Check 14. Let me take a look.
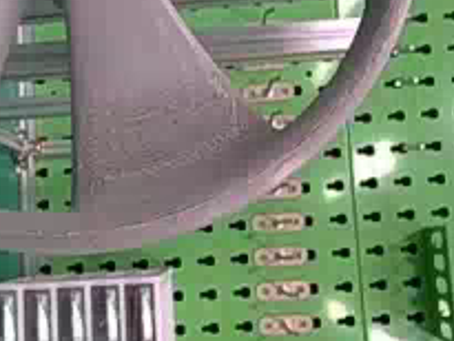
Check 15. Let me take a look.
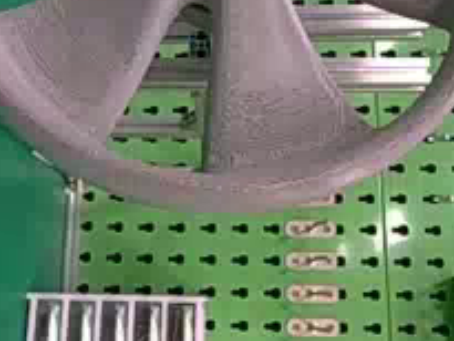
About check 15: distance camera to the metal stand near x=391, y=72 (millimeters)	368
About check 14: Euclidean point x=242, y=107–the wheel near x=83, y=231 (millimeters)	85
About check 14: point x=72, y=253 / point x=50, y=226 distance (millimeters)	13
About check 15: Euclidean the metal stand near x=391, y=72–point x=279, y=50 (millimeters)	161
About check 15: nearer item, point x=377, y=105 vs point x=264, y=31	point x=264, y=31
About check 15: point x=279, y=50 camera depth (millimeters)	239
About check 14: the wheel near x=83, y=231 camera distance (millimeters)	167
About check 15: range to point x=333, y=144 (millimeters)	242
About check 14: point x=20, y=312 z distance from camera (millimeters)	546
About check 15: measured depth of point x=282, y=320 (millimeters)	720
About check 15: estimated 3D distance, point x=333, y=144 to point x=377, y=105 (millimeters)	610
